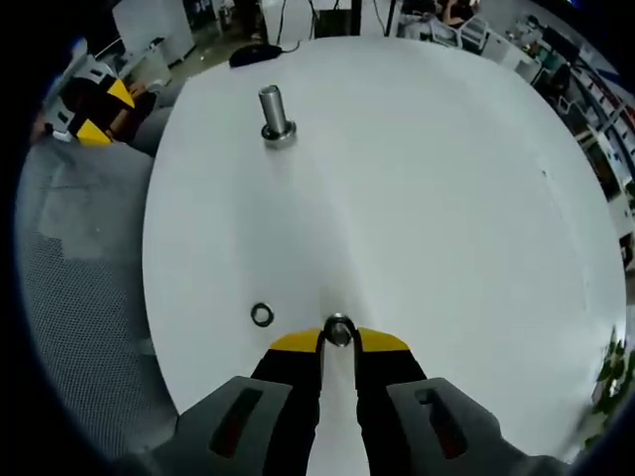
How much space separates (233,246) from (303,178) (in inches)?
3.45

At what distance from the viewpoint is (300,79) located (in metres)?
0.251

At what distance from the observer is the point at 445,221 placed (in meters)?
0.174

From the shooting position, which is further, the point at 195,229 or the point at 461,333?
the point at 195,229

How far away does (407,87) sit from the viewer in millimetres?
246

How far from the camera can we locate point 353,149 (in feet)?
0.657

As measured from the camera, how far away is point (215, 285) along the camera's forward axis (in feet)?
0.515

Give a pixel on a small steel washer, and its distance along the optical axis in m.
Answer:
(338, 330), 0.122 m

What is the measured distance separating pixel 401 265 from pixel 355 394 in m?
0.111

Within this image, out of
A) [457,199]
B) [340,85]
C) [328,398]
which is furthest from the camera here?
[340,85]

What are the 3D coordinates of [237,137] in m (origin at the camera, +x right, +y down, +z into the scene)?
(-0.112, -0.119, 0.211)

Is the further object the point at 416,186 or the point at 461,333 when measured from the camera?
the point at 416,186

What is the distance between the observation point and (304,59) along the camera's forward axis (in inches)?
11.04

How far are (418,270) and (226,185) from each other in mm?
195

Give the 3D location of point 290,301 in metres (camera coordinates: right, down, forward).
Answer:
(-0.032, 0.050, 0.153)

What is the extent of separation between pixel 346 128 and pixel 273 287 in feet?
0.589

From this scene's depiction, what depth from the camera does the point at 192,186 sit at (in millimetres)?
190

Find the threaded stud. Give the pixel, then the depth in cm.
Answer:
(273, 116), 16.7 cm

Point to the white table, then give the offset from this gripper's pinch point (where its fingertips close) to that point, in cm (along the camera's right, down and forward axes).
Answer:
(427, 198), offset (7.8, -9.1, 5.4)

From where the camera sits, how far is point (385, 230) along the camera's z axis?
0.171 metres
